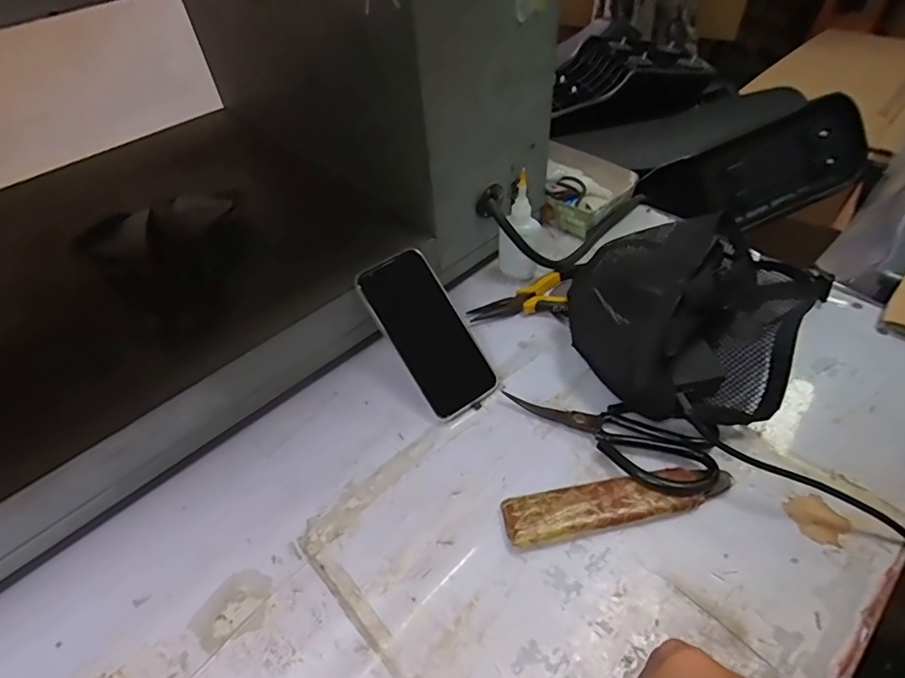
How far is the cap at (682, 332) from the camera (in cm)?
50.5
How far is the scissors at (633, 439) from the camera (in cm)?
44.1
